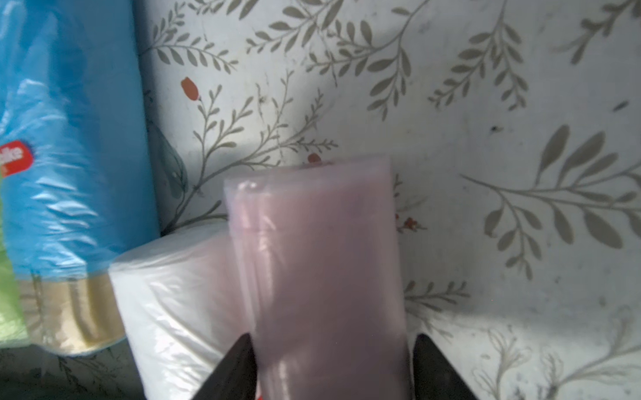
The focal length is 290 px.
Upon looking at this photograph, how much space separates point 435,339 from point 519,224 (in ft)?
0.17

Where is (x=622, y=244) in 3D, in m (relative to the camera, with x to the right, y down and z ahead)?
(0.093, 0.013, 0.085)

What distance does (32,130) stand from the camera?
9.6 centimetres

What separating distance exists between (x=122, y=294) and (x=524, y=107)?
13.8 centimetres

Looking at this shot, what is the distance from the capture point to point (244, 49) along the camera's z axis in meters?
0.11

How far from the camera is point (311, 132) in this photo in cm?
11.0

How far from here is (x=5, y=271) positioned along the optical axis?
0.12m

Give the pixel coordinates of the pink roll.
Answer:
(317, 245)

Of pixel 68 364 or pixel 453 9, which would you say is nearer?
pixel 453 9

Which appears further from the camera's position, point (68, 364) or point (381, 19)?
point (68, 364)

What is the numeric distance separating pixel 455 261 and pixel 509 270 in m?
0.02

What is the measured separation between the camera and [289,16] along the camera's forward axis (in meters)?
0.10

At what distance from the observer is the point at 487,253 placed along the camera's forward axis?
9.8 cm

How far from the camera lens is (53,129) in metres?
0.10

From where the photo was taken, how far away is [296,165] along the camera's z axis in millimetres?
114

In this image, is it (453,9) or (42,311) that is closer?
(453,9)

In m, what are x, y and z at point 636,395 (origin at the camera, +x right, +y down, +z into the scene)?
(0.104, 0.060, 0.092)

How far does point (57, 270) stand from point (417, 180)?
0.13 meters
